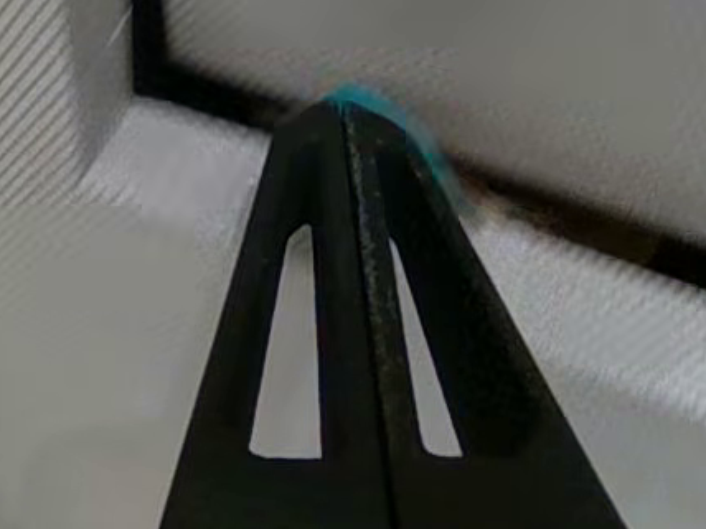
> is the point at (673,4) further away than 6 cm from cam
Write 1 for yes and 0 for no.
1
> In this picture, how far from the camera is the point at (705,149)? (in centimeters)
12.4
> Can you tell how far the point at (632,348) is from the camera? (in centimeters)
14.0
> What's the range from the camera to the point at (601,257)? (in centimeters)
14.2
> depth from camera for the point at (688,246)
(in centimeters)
13.7
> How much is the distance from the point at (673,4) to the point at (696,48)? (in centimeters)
0.6
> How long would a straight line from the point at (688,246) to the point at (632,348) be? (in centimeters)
1.5
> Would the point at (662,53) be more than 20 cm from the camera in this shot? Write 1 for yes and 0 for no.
0
